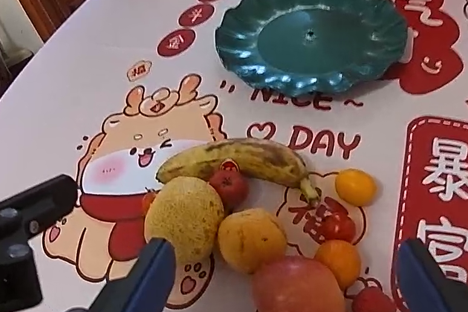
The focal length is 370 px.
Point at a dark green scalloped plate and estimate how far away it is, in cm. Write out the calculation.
Position in the image: (306, 35)
Endpoints: (215, 41), (407, 32)
Size in the image = sqrt((407 - 215)^2 + (41 - 32)^2) = 192 px
True size ≈ 23.9 cm
Depth = focal length * true size / size in the image = 370 * 23.9 / 192 = 46.1 cm
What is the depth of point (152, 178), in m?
0.365
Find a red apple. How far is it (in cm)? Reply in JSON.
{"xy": [299, 300], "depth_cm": 22.6}
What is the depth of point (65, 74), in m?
0.496
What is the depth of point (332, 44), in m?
0.443
